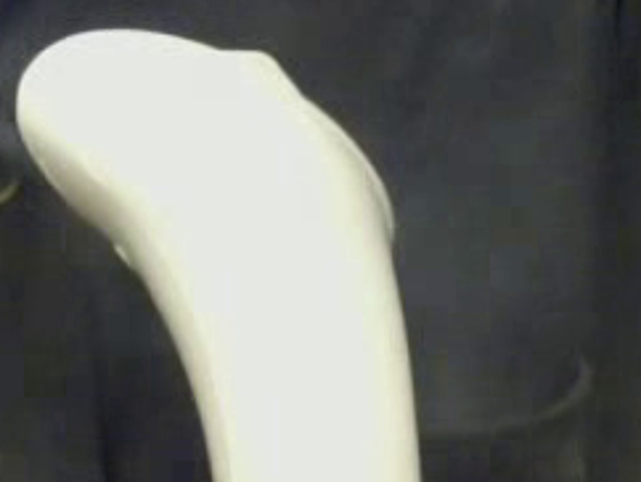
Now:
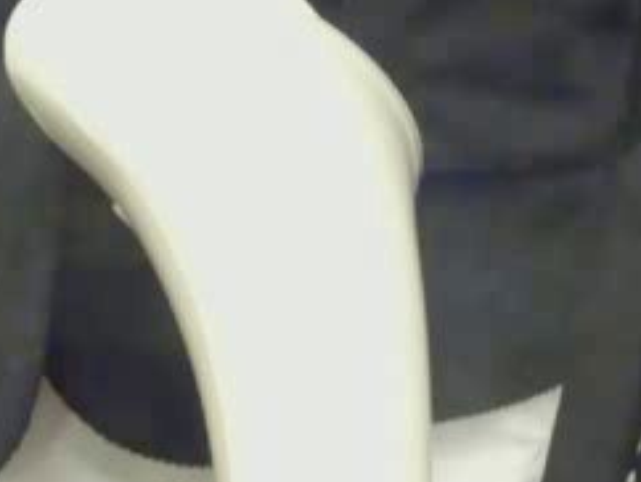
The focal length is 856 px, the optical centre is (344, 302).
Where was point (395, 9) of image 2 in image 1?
out of view
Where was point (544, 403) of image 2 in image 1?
out of view
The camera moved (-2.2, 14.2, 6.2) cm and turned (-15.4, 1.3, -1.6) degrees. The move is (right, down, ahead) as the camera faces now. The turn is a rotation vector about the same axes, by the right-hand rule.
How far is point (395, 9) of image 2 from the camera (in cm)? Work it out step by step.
In image 1: out of view, so can't triangulate
Depth ~ 20.7 cm
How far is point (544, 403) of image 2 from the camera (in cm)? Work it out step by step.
In image 1: out of view, so can't triangulate
Depth ~ 28.7 cm
